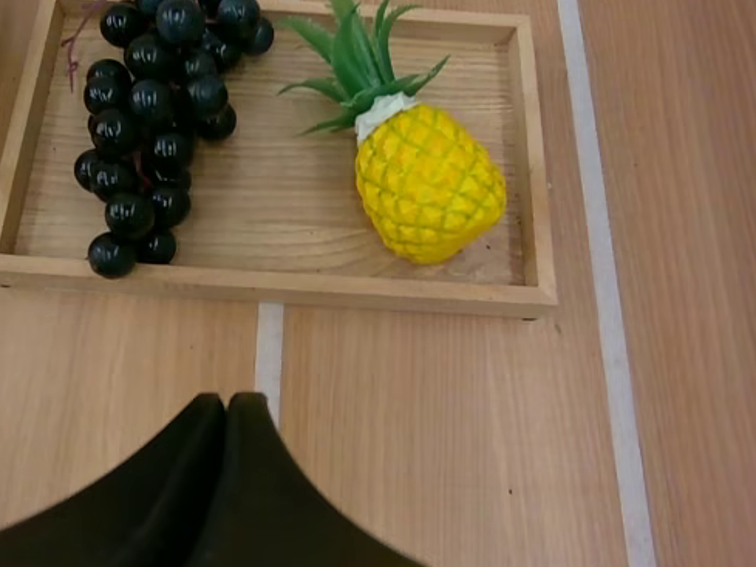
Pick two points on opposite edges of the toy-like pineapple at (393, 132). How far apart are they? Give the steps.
Actual size ≈ 11.2 cm
Opposite edges: (337, 23), (457, 253)
Apparent size = √((457 − 337)² + (253 − 23)²) = 259 px
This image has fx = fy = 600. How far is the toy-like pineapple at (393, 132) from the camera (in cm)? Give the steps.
Distance = focal length × actual size ÷ apparent size = 600 × 11.2 ÷ 259 = 25.9 cm
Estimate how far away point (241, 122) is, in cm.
31.2
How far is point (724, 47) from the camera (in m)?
0.345
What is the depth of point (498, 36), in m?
0.324
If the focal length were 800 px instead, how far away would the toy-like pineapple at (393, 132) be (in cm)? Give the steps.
Distance = focal length × actual size ÷ apparent size = 800 × 11.2 ÷ 259 = 34.6 cm
